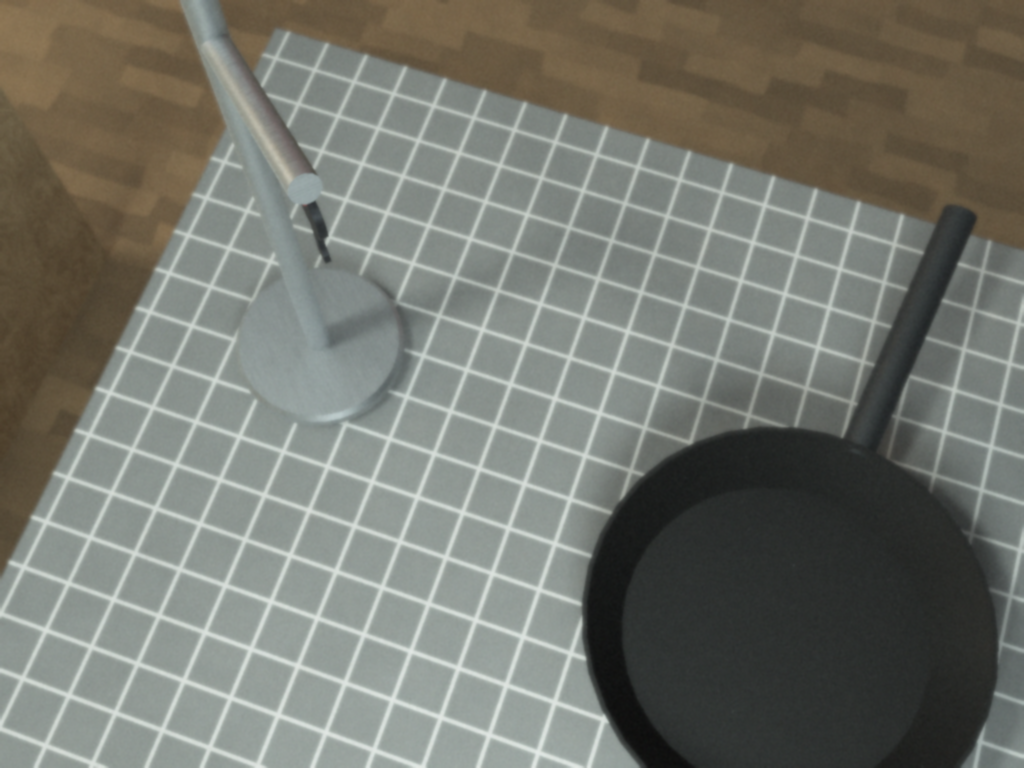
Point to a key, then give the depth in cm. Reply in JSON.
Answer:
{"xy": [318, 228], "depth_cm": 48.4}

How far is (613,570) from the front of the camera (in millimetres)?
765

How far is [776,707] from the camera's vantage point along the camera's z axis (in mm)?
756

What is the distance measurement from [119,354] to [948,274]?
0.54 metres

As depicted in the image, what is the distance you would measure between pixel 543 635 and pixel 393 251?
280mm

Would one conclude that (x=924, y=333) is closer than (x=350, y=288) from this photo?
Yes

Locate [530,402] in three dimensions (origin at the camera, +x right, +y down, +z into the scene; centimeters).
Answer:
(1.2, 1.2, 83.0)

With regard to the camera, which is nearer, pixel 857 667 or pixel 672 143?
pixel 857 667

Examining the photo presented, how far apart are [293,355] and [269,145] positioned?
0.37 metres

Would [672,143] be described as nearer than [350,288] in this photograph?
No

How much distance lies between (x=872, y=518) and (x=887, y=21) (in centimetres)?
107.5

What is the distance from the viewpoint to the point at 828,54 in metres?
1.65

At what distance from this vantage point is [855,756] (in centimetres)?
74.6

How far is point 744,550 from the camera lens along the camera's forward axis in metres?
0.79

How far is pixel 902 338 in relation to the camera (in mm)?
784

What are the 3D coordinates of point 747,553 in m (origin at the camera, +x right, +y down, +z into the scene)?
(0.146, 0.105, 0.790)

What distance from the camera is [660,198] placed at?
2.903 ft

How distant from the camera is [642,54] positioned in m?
1.65
